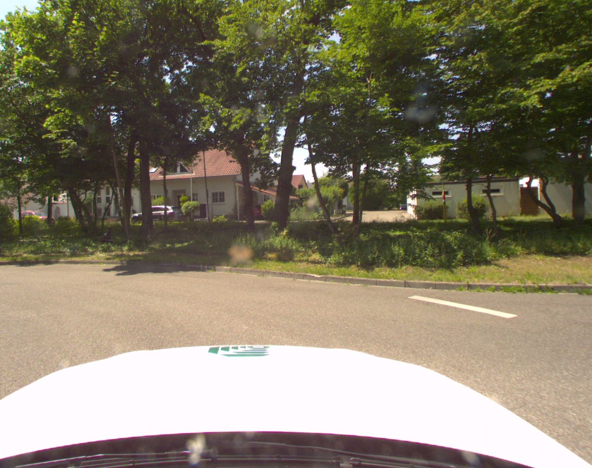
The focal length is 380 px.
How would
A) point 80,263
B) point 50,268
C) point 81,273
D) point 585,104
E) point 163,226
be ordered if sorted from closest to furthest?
point 81,273 → point 50,268 → point 80,263 → point 585,104 → point 163,226

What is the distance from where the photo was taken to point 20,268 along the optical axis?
9.99 meters

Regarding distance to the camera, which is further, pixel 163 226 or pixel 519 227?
pixel 163 226

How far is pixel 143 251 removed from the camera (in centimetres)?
1284

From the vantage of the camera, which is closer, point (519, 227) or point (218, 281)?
point (218, 281)

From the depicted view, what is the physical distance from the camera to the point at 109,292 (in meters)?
6.82

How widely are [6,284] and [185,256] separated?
4943 millimetres

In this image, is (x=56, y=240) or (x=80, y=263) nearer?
(x=80, y=263)

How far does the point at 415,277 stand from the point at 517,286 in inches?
61.5

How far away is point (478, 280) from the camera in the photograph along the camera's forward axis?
24.6ft

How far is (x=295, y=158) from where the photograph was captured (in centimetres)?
1586

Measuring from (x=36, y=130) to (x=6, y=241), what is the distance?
5132mm

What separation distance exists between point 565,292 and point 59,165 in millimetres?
18481

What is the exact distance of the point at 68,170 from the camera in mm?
16214

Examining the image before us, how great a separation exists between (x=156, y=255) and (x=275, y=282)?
18.4 ft

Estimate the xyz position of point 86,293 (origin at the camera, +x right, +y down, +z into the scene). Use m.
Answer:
(-4.03, 1.14, 6.72)

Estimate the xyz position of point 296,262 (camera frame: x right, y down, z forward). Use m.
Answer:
(-0.09, 0.68, 9.54)

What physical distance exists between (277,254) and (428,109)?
10412mm

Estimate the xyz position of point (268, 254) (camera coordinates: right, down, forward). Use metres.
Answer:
(-0.84, 0.55, 10.22)

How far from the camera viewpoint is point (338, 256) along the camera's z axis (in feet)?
30.7

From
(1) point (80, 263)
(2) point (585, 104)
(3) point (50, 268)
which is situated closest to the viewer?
(3) point (50, 268)

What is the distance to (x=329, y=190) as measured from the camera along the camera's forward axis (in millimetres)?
40171

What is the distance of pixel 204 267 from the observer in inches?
386
